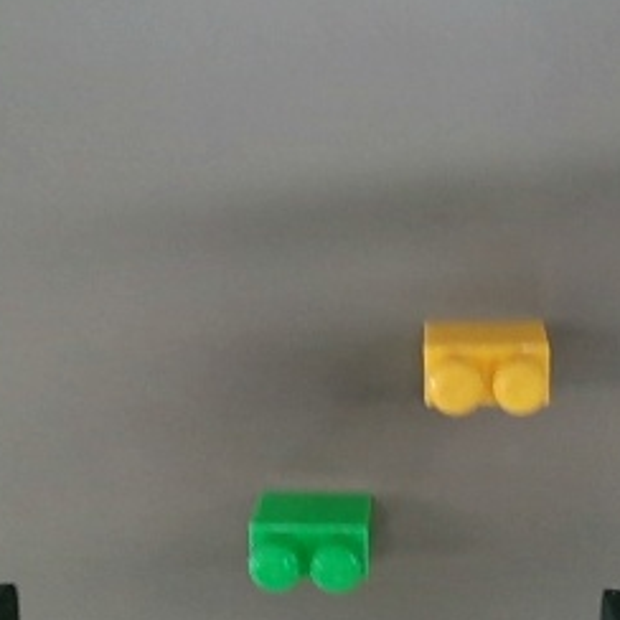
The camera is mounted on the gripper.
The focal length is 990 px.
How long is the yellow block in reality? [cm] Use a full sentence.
A ruler laid along the yellow block would read about 6.2 centimeters.

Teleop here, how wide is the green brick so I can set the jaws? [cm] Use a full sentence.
In reality, the green brick is 6.3 centimeters wide.

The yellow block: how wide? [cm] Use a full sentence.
The yellow block has a width of 4.3 centimeters.

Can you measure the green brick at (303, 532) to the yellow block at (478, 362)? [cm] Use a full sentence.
The distance from the green brick at (303, 532) to the yellow block at (478, 362) is 12.9 centimeters.

